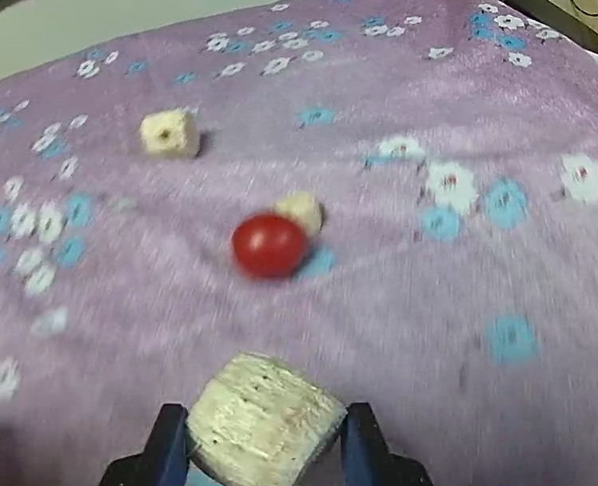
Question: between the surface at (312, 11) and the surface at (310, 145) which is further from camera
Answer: The surface at (312, 11)

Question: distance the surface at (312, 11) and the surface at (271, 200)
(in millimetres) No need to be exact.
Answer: 306 mm

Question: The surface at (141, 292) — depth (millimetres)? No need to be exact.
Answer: 209 mm

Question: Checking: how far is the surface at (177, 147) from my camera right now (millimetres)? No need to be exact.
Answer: 271 mm

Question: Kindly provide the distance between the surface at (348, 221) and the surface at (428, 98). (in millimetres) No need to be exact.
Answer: 117 mm

